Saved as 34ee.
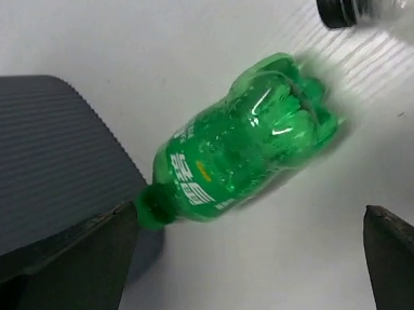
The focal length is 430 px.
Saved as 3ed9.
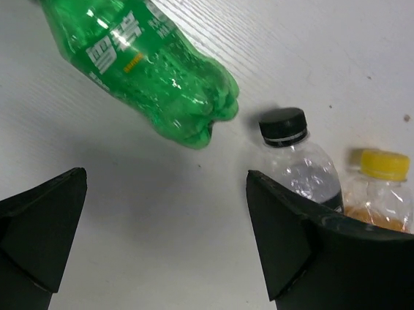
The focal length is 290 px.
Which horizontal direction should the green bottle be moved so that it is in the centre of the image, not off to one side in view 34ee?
left
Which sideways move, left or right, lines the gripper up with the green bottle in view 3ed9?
left
